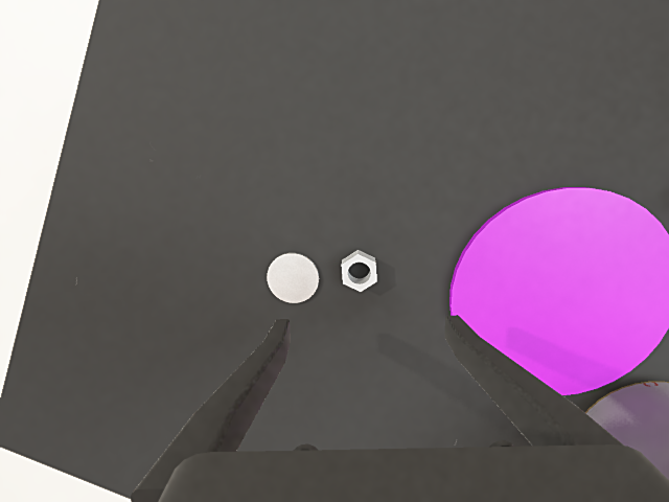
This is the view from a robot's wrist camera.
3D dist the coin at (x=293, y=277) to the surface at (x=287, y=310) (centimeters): 1.8
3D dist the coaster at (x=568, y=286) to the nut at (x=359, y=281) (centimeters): 9.8
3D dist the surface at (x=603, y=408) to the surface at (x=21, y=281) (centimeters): 114.8
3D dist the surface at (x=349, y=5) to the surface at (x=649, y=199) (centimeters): 15.7
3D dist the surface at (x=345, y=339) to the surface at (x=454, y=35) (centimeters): 14.8
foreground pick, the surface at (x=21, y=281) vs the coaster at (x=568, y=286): coaster at (x=568, y=286)
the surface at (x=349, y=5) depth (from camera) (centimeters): 16.5
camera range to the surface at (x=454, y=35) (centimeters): 16.6
